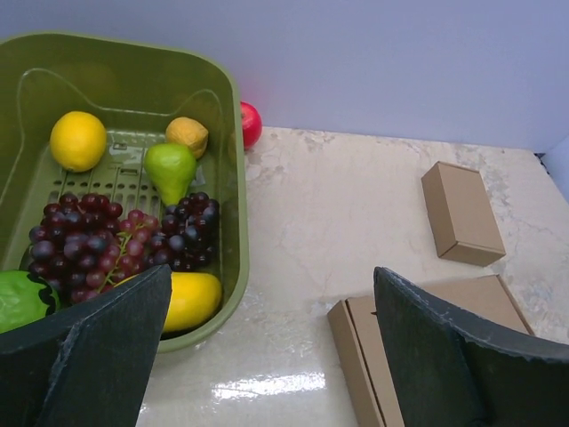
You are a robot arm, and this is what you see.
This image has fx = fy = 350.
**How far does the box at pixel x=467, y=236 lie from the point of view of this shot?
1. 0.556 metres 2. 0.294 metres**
1

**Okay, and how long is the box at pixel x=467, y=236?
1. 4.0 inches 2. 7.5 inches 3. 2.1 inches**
2

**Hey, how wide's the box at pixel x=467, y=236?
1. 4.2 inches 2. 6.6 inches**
1

